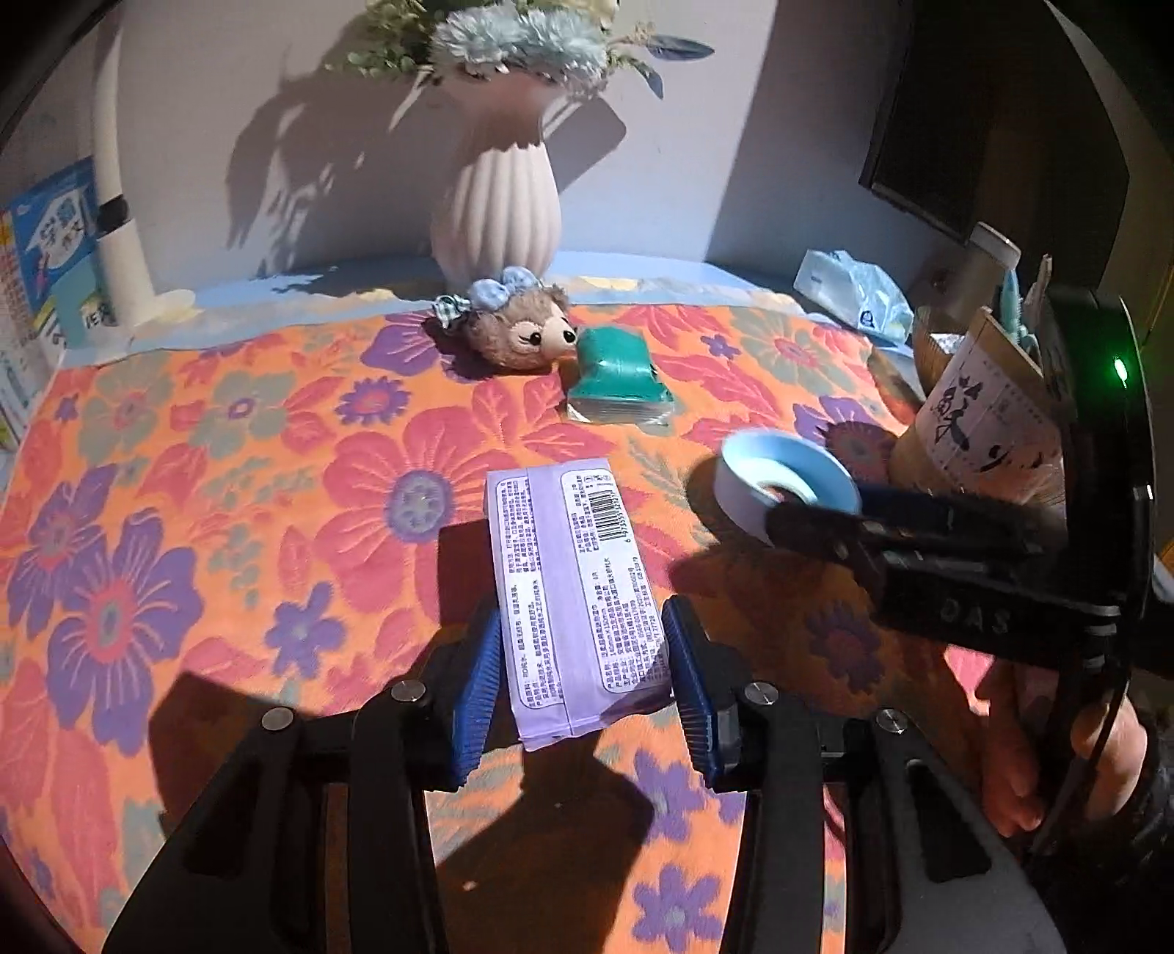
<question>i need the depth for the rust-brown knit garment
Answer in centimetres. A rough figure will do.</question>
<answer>I can't tell, because I don't see any rust-brown knit garment.</answer>
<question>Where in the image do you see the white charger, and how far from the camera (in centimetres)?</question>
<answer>The camera can't see the white charger from here.</answer>
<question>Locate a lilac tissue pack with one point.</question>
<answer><576, 581></answer>
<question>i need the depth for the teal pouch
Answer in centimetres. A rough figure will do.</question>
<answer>The depth is 22 centimetres.</answer>
